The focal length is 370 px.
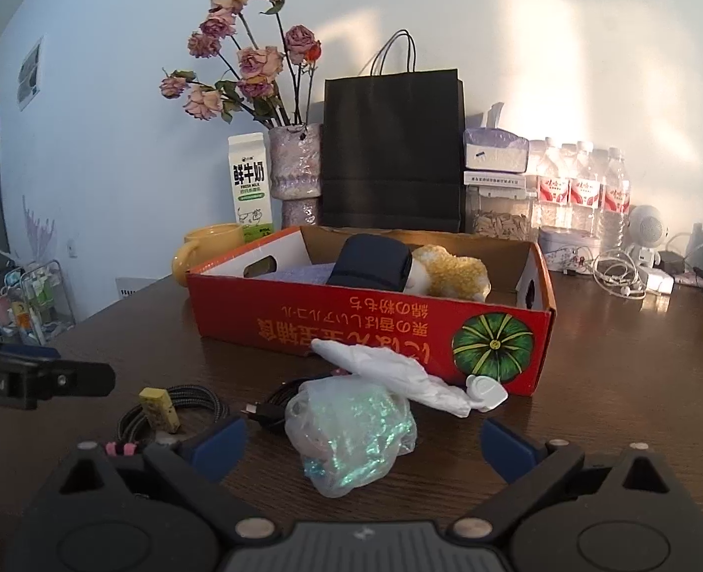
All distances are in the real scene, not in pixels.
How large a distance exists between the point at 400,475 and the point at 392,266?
204mm

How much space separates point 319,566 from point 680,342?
0.474 m

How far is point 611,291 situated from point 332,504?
19.96 inches

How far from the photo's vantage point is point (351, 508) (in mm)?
168

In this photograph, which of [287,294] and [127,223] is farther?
[127,223]

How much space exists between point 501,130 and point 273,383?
499 mm

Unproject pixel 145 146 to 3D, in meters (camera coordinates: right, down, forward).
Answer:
(-0.642, -0.456, 0.976)

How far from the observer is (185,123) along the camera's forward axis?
893mm

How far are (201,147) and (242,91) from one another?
0.378m

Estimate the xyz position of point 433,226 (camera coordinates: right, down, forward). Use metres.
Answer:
(0.140, -0.105, 0.625)

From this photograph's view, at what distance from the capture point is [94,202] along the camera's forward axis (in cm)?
116.4

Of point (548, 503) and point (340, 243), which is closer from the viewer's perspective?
point (548, 503)

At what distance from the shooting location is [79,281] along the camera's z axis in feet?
4.531

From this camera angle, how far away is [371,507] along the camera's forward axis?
0.552ft

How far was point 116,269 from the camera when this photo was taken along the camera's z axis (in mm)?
1221

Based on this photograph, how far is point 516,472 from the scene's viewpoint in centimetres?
9.3

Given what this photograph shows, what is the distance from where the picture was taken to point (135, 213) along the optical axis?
108.2cm

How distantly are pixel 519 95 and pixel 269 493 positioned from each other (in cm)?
72.9

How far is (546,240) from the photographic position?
1.773 ft

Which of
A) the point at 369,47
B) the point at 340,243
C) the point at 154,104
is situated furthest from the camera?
the point at 154,104

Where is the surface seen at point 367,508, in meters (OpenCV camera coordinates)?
(0.008, 0.115, 0.168)

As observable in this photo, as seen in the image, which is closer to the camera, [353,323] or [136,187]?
[353,323]

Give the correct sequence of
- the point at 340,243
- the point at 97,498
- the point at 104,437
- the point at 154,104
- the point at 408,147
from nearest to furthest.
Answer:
the point at 97,498, the point at 104,437, the point at 340,243, the point at 408,147, the point at 154,104
